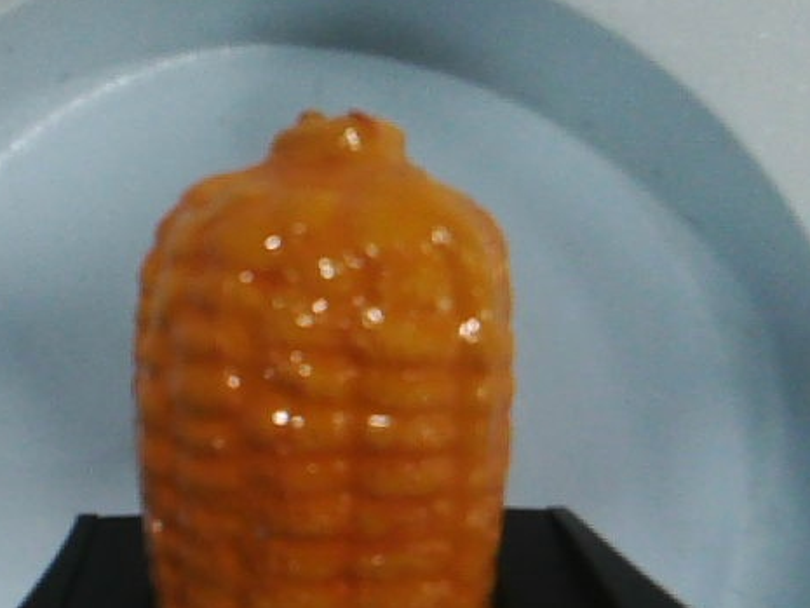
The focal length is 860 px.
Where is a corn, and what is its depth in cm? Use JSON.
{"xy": [324, 378], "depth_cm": 8.0}
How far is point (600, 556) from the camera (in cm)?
9.7
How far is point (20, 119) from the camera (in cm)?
15.4
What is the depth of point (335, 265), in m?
0.080
